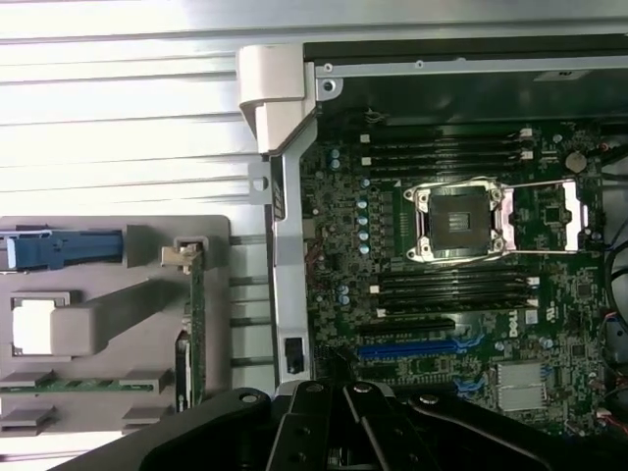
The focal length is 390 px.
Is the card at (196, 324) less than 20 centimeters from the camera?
no

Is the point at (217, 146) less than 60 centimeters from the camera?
yes

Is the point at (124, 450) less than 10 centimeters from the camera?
yes

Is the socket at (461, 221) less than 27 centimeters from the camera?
no

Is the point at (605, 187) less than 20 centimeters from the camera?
no

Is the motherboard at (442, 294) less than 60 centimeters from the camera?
yes

